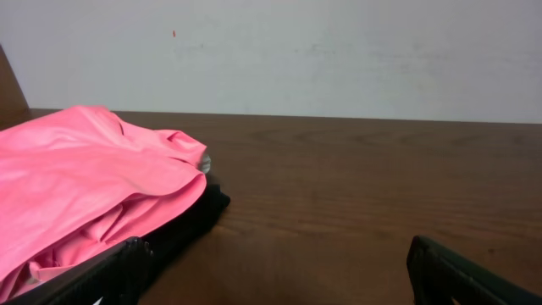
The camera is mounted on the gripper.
**Question:** Which has the larger distance to the camera, the spot at (284, 134) or the spot at (144, 227)?
**Answer:** spot at (284, 134)

**Question:** Taking depth into account, what's the distance between the spot at (190, 74) and the spot at (505, 101), in mm? Digits only.
**Answer:** 691

**Question:** For my depth test, please say which of the spot at (277, 145) and the spot at (190, 74) is the farther object.
**Answer:** spot at (190, 74)

